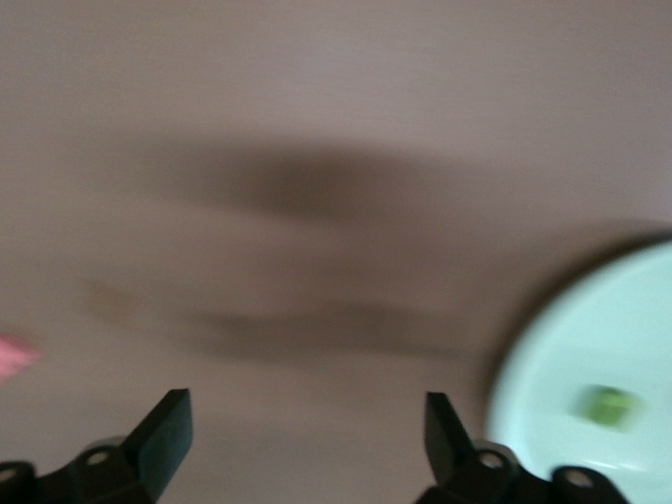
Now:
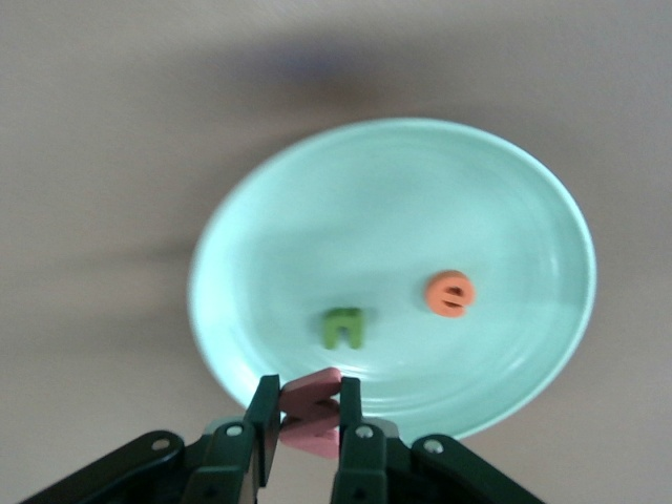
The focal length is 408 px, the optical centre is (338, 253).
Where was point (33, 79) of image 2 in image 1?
[481, 98]
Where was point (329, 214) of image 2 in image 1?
[653, 297]
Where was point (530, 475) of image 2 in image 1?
out of view
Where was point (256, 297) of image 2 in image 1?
[547, 351]
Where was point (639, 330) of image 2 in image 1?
out of view
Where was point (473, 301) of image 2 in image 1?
out of view
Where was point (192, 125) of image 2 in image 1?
[585, 183]
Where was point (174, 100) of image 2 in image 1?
[585, 158]
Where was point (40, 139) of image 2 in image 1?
[449, 145]
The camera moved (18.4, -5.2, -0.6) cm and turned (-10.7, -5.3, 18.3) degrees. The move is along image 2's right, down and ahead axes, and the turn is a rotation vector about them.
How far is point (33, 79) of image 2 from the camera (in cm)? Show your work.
In image 1: (481, 98)
Lens distortion: small
Without the rotation = (481, 98) rotated by (10.7, 5.3, -18.3) degrees = (464, -54)
Parallax in x = 464 - 33 = 431 px
Pixels from centre = 464 - 338 = 126 px
Depth = (focal length * move right - pixels from centre * move ahead) / parallax = (408 * 18.4 - 126 * (-0.6)) / 431 = (7507.2 - (-75.6)) / 431 = 7582.8 / 431 = 17.6 cm
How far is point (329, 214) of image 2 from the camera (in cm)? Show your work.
In image 1: (653, 297)
Lens distortion: small
Without the rotation = (653, 297) rotated by (10.7, 5.3, -18.3) degrees = (710, 104)
Parallax in x = 710 - 329 = 381 px
Pixels from centre = 710 - 338 = 372 px
Depth = (focal length * move right - pixels from centre * move ahead) / parallax = (408 * 18.4 - 372 * (-0.6)) / 381 = (7507.2 - (-223.2)) / 381 = 7730.4 / 381 = 20.3 cm
